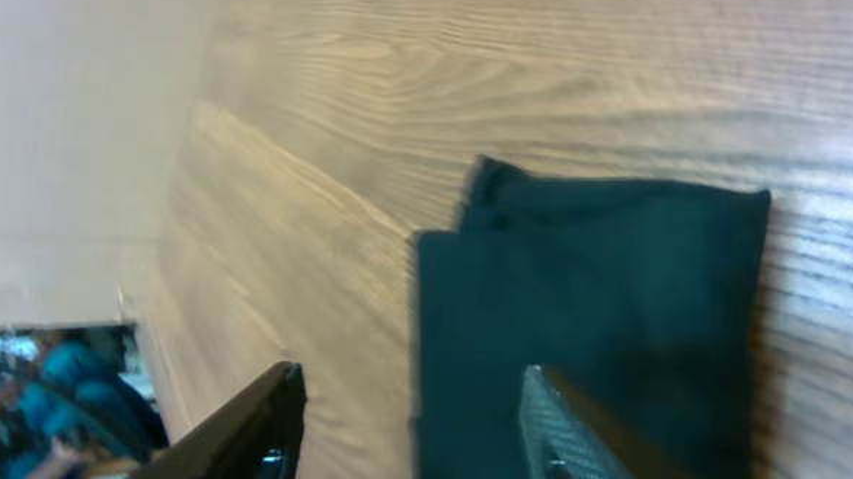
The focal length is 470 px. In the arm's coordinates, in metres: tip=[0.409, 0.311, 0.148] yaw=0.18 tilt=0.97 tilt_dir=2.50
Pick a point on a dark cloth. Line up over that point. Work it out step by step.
Dark cloth: pixel (588, 277)
Spot straight below the gripper: (659, 353)
Gap right in the picture ≈ -0.028 m
Gap up in the picture ≈ 0.034 m
Picture right, in the arm's axes = (cos(yaw), sin(yaw)) = (cos(0.18), sin(0.18)) = (0.984, 0.179)
Picture up, in the arm's axes = (-sin(yaw), cos(yaw)) = (-0.179, 0.984)
Move = gap right × picture right + gap up × picture up = -0.028 × (0.984, 0.179) + 0.034 × (-0.179, 0.984) = (-0.034, 0.028) m
Target = tip + move = (0.409, 0.311) + (-0.034, 0.028) = (0.375, 0.339) m
Distance to move = √((-0.034)² + 0.028²) = 0.044 m
Lined up already (within 0.02 m)? 0.044 ≥ 0.02, so no
